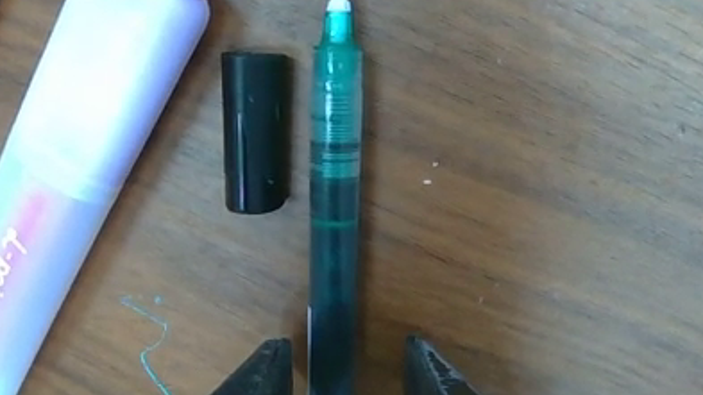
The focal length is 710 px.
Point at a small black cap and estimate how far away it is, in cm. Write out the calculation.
Position in the image: (254, 79)
Edges: (256, 52), (256, 213)
Span in pixels = 213 - 52 = 161 px
Real span ~ 3.0 cm
Distance from the camera = focal length * real span / span in pixels = 710 * 3.0 / 161 = 13.2 cm
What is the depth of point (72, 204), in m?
0.137
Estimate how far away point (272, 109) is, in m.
0.133
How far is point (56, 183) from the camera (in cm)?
13.5
